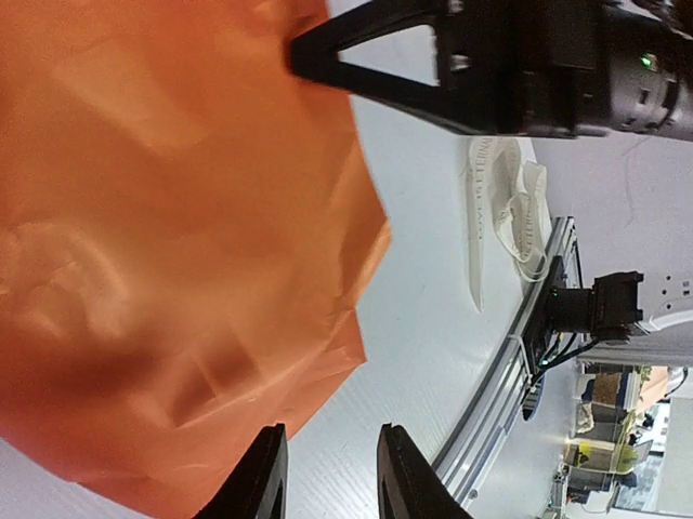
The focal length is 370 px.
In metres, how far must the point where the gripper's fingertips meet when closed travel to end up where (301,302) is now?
0.067

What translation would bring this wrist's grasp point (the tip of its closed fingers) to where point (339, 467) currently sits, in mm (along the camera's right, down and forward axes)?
(1, 89, 120)

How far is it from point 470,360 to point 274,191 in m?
0.277

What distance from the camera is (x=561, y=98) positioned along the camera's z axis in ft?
0.293

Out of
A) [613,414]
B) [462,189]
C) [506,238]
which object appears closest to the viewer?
[462,189]

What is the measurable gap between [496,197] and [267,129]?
31.8 cm

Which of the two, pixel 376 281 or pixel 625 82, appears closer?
pixel 625 82

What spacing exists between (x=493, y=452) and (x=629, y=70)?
1.270 feet

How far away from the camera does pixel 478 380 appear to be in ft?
1.123

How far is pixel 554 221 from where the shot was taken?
558 millimetres

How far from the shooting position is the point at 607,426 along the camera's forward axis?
2.528ft

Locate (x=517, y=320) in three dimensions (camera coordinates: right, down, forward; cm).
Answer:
(22.2, 8.4, 41.4)

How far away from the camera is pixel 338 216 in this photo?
0.532ft

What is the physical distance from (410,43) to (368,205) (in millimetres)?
200

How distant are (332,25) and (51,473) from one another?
212 millimetres

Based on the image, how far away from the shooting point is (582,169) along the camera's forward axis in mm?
489

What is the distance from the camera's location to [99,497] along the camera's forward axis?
0.116m

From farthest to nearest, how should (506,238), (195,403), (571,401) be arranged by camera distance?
1. (571,401)
2. (506,238)
3. (195,403)

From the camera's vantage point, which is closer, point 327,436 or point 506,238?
point 327,436

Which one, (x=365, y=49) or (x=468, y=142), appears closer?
(x=365, y=49)

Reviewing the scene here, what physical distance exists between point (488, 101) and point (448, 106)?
0.55 inches

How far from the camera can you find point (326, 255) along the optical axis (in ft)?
0.513

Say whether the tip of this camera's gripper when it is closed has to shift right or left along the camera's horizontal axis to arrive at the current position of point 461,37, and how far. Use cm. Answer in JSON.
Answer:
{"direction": "right", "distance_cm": 4.0}

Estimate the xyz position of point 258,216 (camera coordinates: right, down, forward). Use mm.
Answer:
(-29, -13, 132)

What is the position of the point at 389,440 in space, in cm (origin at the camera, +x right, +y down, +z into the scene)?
(1.3, 4.7, 8.3)

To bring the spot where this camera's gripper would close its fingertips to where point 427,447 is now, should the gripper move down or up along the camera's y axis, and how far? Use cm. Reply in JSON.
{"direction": "down", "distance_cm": 11.5}

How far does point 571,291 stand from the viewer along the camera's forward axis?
43.2cm
